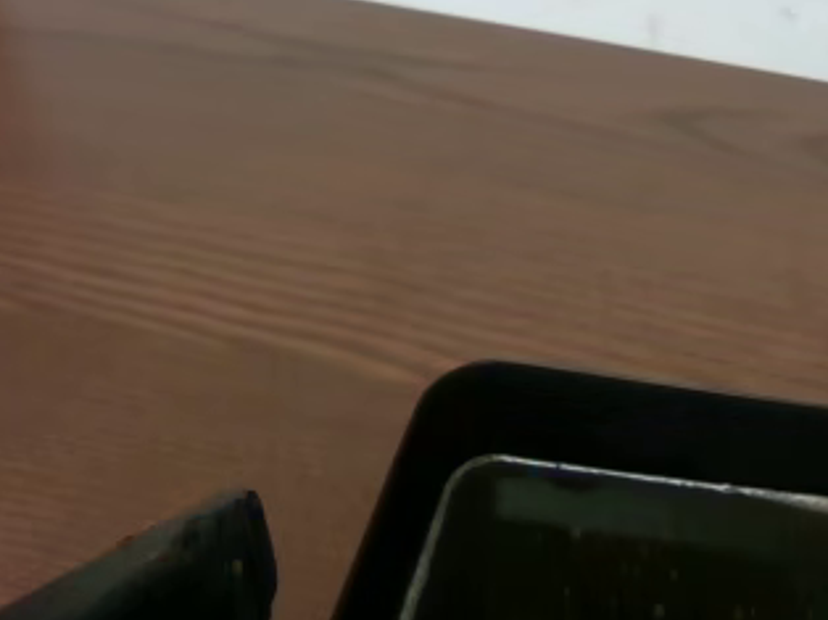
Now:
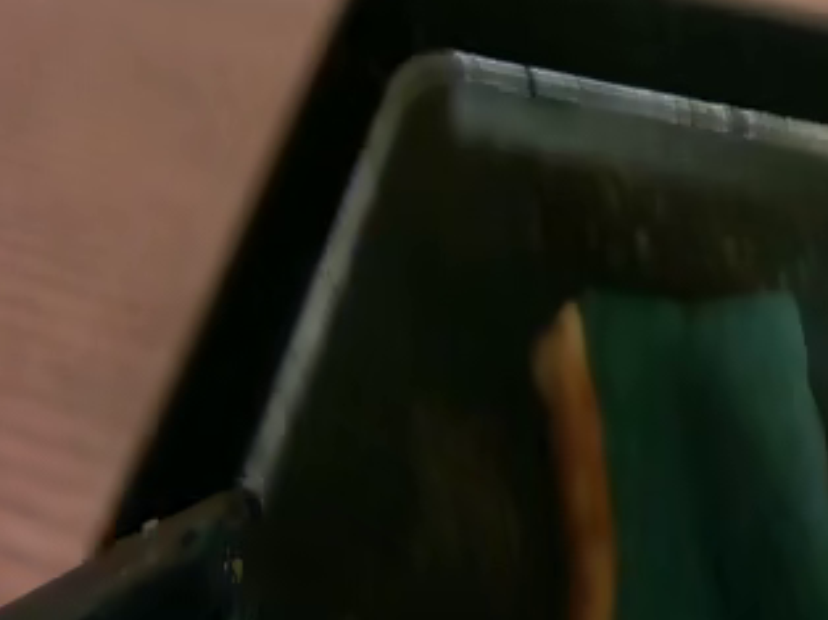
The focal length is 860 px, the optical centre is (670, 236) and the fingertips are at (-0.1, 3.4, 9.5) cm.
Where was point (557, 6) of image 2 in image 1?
[580, 413]
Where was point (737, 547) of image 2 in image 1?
out of view
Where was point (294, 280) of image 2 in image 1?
out of view
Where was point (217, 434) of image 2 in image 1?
out of view
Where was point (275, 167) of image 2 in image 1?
[355, 574]
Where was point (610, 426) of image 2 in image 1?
out of view
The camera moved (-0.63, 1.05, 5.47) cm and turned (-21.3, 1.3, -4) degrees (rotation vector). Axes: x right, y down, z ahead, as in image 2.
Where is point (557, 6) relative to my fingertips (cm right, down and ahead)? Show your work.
Same point in image 1: (580, 413)
Lens distortion: small
Corrected for the turn = (580, 413) rotated by (21.3, -1.3, 4) degrees = (560, 82)
Parallax in y = 82 - 6 = 76 px
Pixels from centre = 82 - 236 = -154 px
Depth = (focal length * move down - pixels from centre * move ahead) / parallax = (860 * 1.05 - (-154) * 5.47) / 76 = (903 - (-842.38)) / 76 = 1745.38 / 76 = 23.0 cm
Right of the camera = (x - centre x) * depth / focal length = (557 - 670) * 23.0 / 860 = -3.0 cm
Down from the camera = (y - centre y) * depth / focal length = (6 - 236) * 23.0 / 860 = -6.2 cm
Offset = (right, down, depth) - fingertips = (-3.0, -6.2, 23.0) - (-0.1, 3.4, 9.5) = (-2.9, -9.6, 13.5) cm
Would the fingertips close on that exact spot? no
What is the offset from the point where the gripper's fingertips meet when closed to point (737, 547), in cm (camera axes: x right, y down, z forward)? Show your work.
Same point in image 1: out of view, so can't triangulate
Depth ~ 17.2 cm
Right of the camera = (x - centre x) * depth / focal length = (737 - 670) * 17.2 / 860 = 1.3 cm
Down from the camera = (y - centre y) * depth / focal length = (547 - 236) * 17.2 / 860 = 6.2 cm
Offset = (right, down, depth) - fingertips = (1.3, 6.2, 17.2) - (-0.1, 3.4, 9.5) = (1.4, 2.8, 7.7) cm
Would the fingertips close on that exact spot? no
